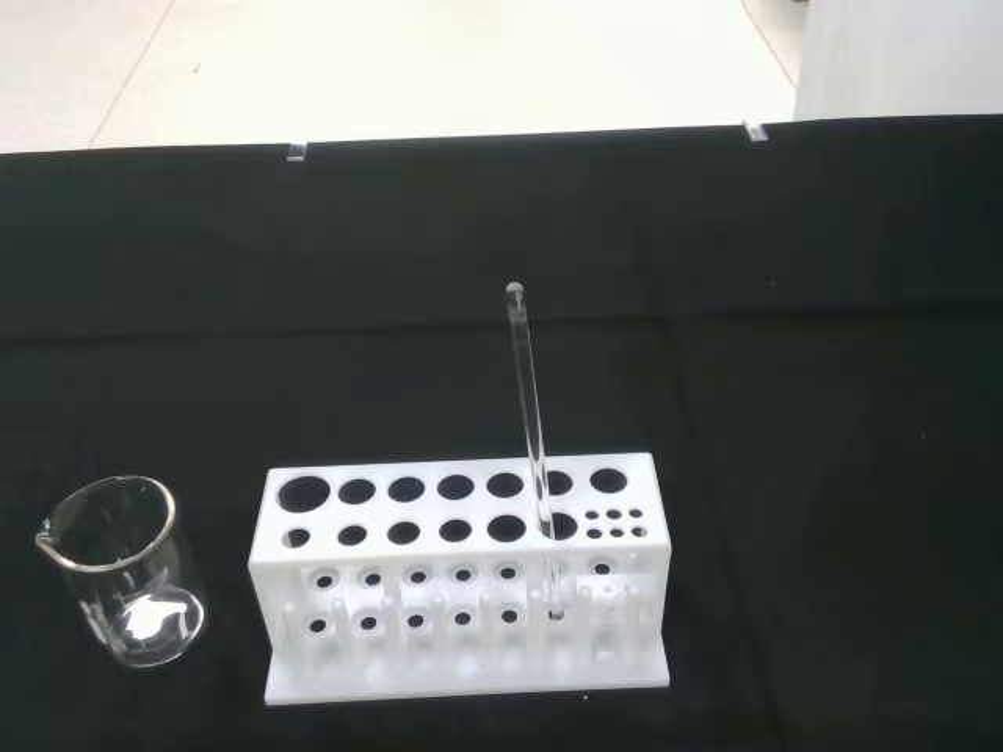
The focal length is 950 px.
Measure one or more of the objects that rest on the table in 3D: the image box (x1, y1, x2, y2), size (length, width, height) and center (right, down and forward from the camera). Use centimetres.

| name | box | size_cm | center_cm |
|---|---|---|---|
| white test tube rack | [249, 454, 671, 705] | [22.4, 9.7, 9.0] | [-2.1, 11.7, 55.6] |
| glass beaker | [36, 476, 205, 667] | [6.6, 6.6, 9.7] | [-21.2, 11.7, 55.9] |

